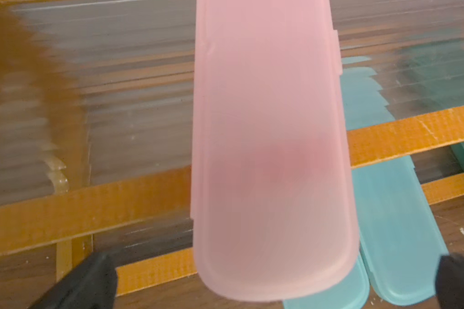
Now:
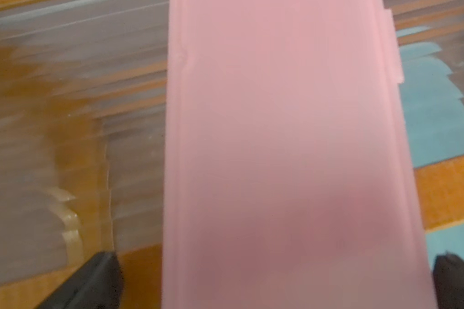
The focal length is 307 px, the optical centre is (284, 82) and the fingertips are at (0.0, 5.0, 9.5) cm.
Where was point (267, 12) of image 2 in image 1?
[262, 23]
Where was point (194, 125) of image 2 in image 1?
[213, 89]
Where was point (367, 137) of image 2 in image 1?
[320, 102]
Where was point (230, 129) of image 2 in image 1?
[239, 91]
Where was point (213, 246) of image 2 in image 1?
[223, 167]
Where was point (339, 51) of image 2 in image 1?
[305, 51]
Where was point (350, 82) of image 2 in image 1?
[311, 70]
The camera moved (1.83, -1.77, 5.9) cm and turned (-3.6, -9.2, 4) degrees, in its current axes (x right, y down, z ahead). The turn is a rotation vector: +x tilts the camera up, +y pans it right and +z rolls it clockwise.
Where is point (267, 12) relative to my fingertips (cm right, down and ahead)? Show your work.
Same point in image 1: (262, 23)
Lens distortion: small
With the camera's turn undone = (262, 23) rotated by (3.6, 9.2, -4) degrees = (307, 3)
Shift in x = 307 - 267 = 40 px
Pixels from centre = 307 - 284 = 23 px
Depth = (focal length * move right - pixels from centre * move ahead) / shift = (307 * 1.83 - 23 * 5.9) / 40 = (561.81 - 135.7) / 40 = 426.11 / 40 = 10.7 cm
Right of the camera = (x - centre x) * depth / focal length = (267 - 284) * 10.7 / 307 = -0.6 cm
Down from the camera = (y - centre y) * depth / focal length = (12 - 82) * 10.7 / 307 = -2.4 cm
Offset = (right, down, depth) - fingertips = (-0.6, -2.4, 10.7) - (0.0, 5.0, 9.5) = (-0.6, -7.4, 1.2) cm
Is that point where the fingertips would close? no
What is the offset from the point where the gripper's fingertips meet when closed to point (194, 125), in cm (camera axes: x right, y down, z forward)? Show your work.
Same point in image 1: (213, 89)
Lens distortion: small
With the camera's turn undone = (213, 89) rotated by (3.6, 9.2, -4) degrees = (263, 73)
Shift in x = 263 - 194 = 69 px
Pixels from centre = 263 - 284 = -21 px
Depth = (focal length * move right - pixels from centre * move ahead) / shift = (307 * 1.83 - (-21) * 5.9) / 69 = (561.81 - (-123.9)) / 69 = 685.71 / 69 = 9.9 cm
Right of the camera = (x - centre x) * depth / focal length = (194 - 284) * 9.9 / 307 = -2.9 cm
Down from the camera = (y - centre y) * depth / focal length = (125 - 82) * 9.9 / 307 = 1.4 cm
Offset = (right, down, depth) - fingertips = (-2.9, 1.4, 9.9) - (0.0, 5.0, 9.5) = (-2.9, -3.6, 0.4) cm
Is that point where the fingertips would close? no
